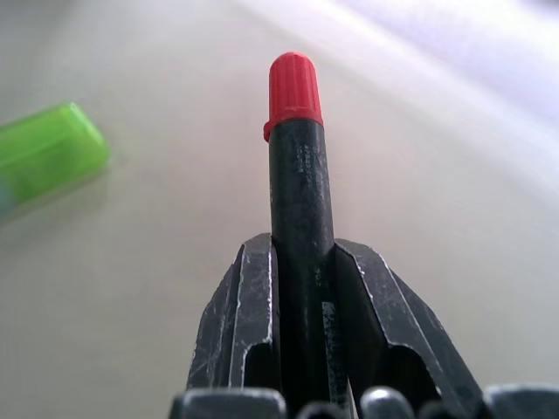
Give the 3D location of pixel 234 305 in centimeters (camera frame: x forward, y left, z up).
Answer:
(6.4, 0.8, -1.8)

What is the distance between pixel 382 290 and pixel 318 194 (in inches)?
1.32

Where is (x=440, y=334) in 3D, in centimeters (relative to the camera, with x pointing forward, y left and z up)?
(6.0, -2.9, -2.2)

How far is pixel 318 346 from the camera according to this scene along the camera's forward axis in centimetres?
7.4

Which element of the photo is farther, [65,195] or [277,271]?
[65,195]

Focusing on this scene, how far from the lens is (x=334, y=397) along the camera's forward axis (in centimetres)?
7.0

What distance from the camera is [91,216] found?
12.7 cm

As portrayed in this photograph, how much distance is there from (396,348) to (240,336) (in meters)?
0.03

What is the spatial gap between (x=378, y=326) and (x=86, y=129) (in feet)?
0.43

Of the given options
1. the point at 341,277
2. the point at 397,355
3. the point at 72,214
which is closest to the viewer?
the point at 397,355

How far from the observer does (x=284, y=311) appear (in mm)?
78

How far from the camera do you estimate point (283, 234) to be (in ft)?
0.29

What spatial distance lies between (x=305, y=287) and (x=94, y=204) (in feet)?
0.30

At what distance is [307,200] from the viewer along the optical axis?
0.09m

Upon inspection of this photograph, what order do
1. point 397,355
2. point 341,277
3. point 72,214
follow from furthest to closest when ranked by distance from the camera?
point 72,214
point 341,277
point 397,355

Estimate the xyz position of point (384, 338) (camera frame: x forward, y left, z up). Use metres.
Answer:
(0.059, -0.019, -0.022)

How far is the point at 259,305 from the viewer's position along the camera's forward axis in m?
0.06

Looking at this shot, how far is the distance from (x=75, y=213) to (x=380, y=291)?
0.11 m

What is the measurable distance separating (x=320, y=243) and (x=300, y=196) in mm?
14

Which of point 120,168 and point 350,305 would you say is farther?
point 120,168

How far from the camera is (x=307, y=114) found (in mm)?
104

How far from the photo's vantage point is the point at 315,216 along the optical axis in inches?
3.48

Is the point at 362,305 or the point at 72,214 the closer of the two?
the point at 362,305
